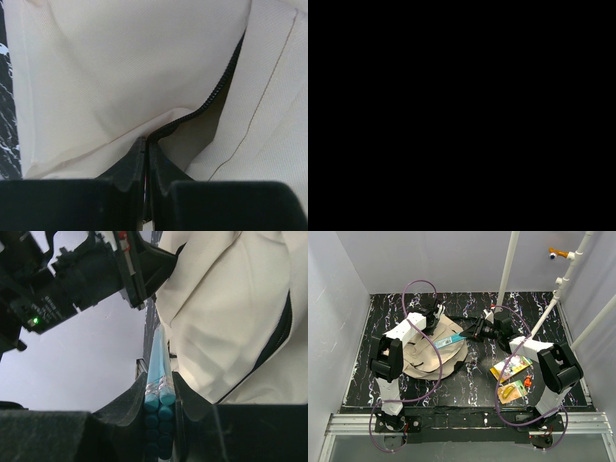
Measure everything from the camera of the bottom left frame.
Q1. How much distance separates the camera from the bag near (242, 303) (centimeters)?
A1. 20.6 cm

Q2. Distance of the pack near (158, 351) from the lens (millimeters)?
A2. 163 mm

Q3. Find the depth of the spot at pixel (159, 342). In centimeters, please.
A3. 18.5 cm

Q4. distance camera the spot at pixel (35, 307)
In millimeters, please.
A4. 205 mm

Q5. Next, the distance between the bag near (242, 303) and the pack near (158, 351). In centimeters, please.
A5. 10.7 cm

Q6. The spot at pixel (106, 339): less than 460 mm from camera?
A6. no

